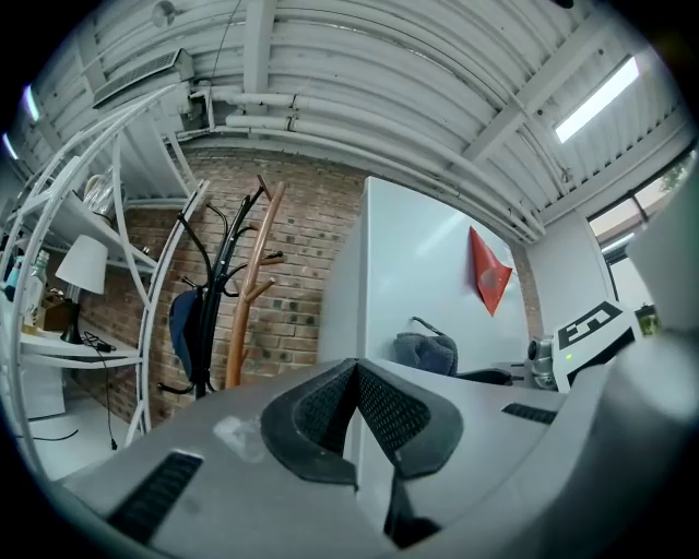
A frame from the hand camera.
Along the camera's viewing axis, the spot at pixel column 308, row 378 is 0.07 metres out.
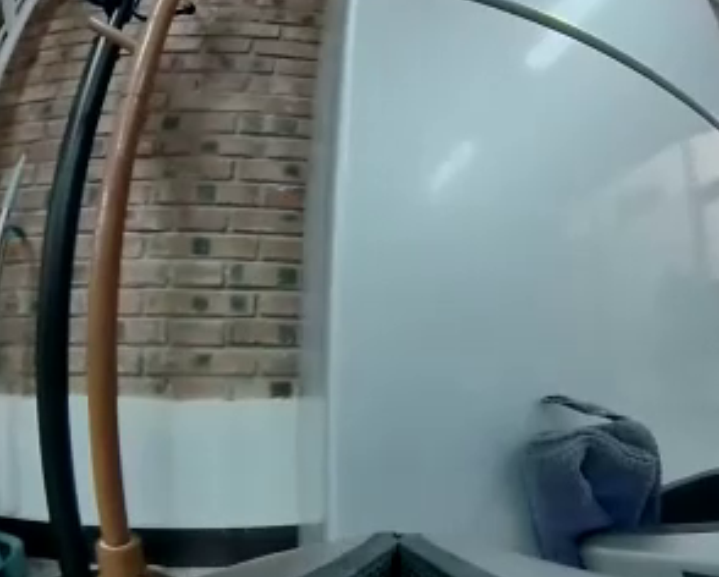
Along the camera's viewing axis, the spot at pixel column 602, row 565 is 0.12 metres out.
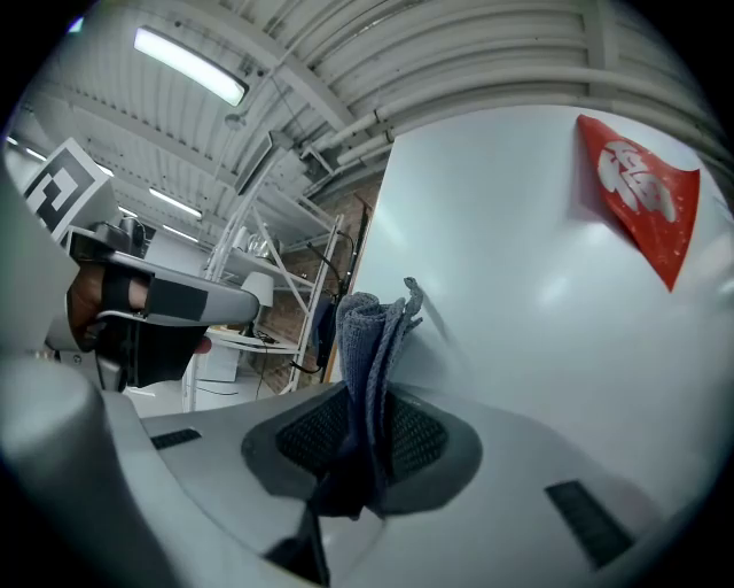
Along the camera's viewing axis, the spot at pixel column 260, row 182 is 0.72 metres out.
